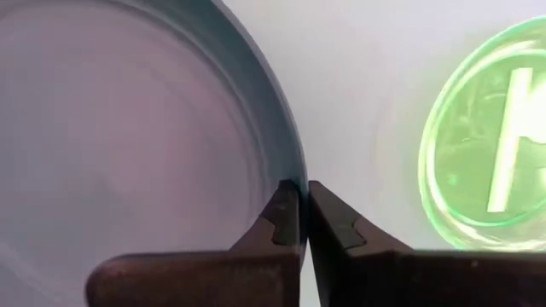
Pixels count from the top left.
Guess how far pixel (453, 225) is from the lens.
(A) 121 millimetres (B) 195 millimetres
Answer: B
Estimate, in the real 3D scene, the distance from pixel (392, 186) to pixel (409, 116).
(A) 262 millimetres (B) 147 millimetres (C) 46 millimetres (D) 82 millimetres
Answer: C
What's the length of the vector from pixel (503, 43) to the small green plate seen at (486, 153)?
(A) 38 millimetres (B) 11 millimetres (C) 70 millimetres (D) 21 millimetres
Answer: C
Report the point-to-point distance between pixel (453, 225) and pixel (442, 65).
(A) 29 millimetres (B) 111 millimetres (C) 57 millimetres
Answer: B
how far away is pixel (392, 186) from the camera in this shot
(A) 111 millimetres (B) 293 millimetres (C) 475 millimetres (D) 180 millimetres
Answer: D
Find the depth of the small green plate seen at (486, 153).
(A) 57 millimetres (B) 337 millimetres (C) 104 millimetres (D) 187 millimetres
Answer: D
